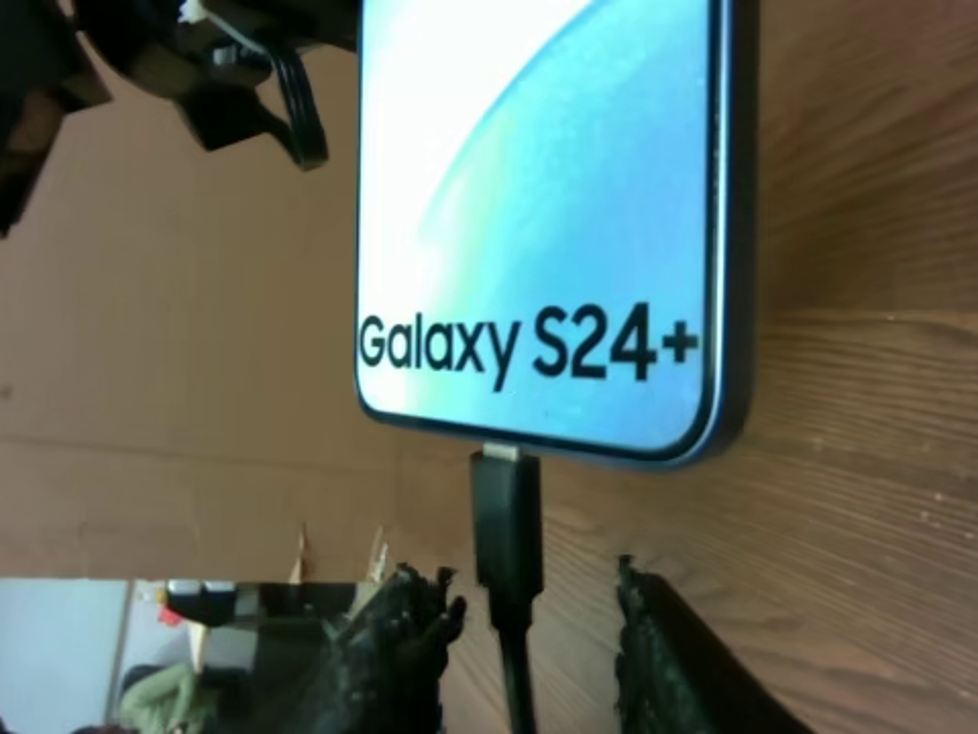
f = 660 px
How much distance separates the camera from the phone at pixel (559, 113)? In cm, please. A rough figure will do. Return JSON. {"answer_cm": 8}
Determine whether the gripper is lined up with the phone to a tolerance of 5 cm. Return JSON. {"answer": false}
